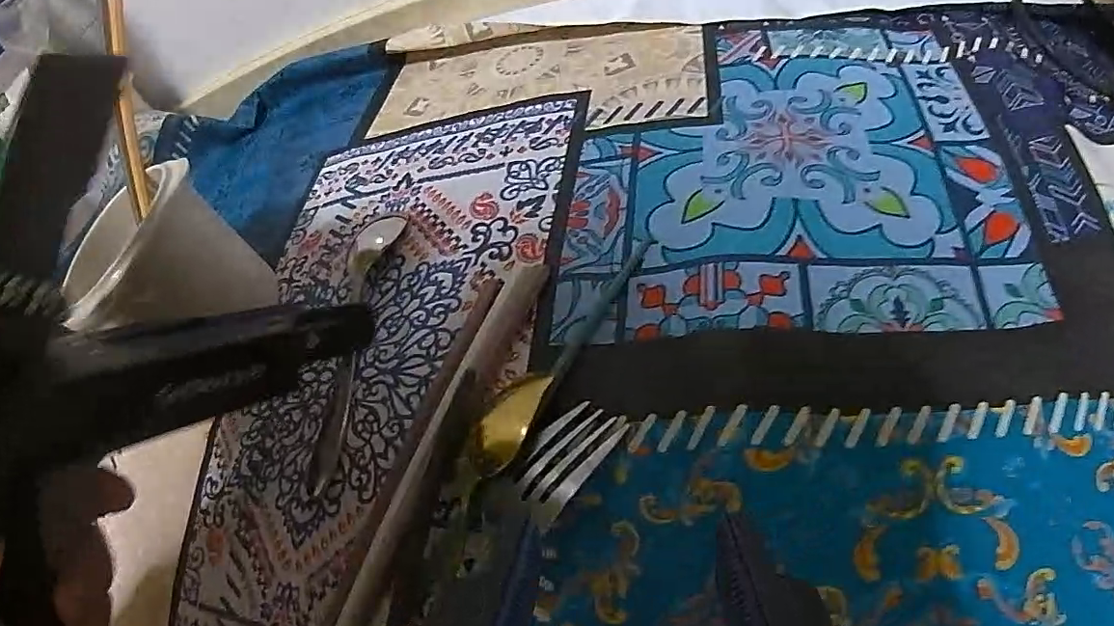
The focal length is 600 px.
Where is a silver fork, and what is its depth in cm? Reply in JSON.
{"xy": [570, 449], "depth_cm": 19.6}
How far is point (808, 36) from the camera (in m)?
0.270
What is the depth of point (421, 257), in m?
0.257
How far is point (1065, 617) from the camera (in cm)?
13.2
